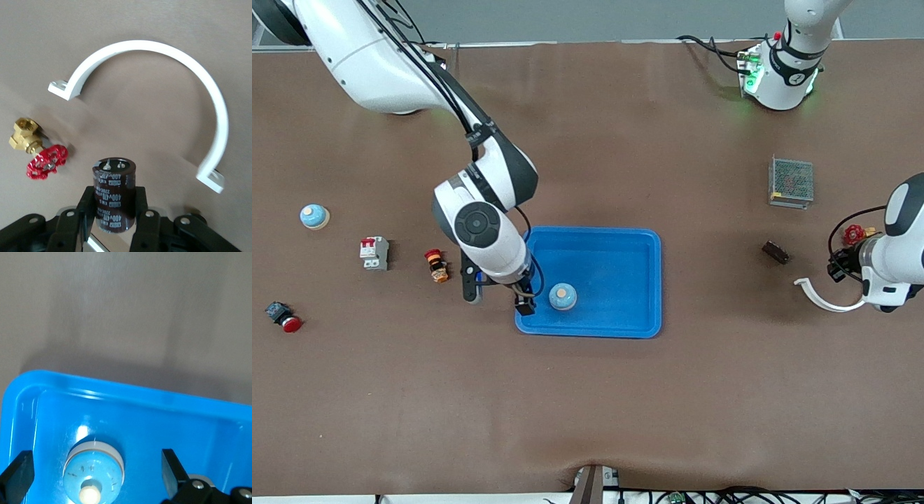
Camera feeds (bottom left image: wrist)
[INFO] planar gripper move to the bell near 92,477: 6 mm left / 40 mm down
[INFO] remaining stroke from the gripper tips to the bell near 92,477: 33 mm
